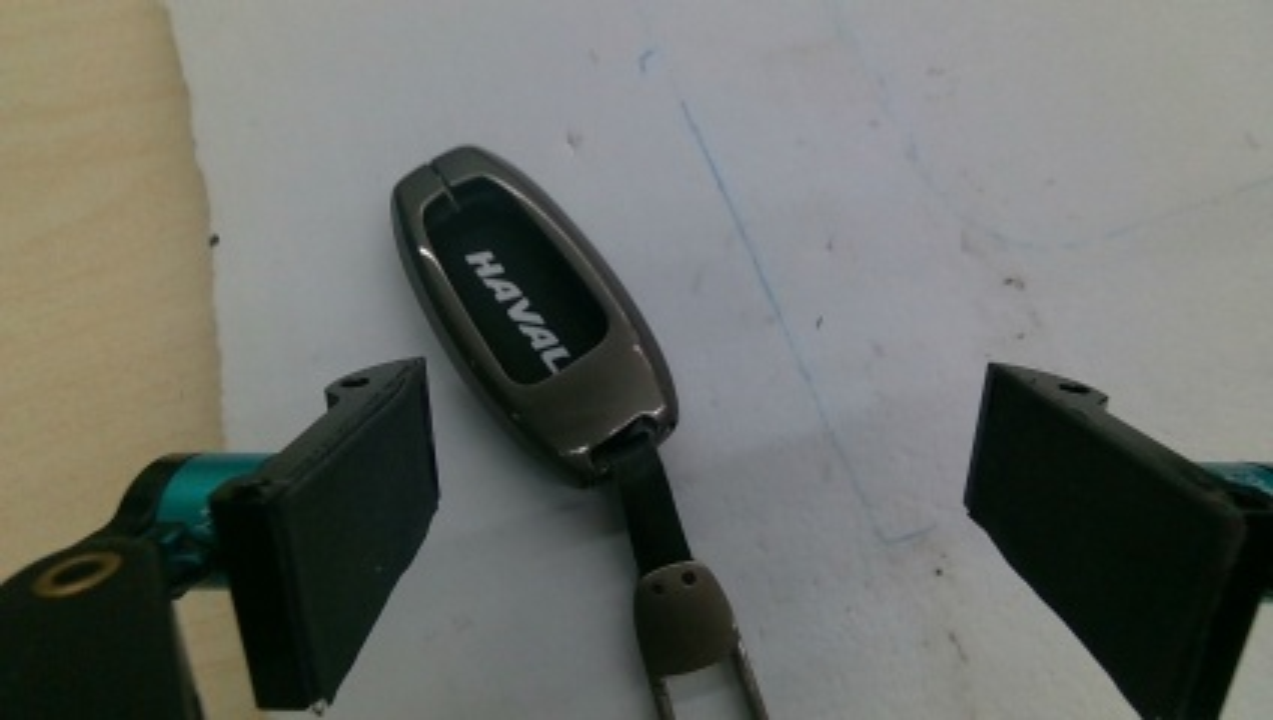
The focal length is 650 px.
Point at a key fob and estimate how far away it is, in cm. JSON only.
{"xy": [535, 322], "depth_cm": 14.9}
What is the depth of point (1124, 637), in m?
0.072
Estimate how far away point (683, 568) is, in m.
0.137
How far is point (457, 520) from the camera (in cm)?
14.9
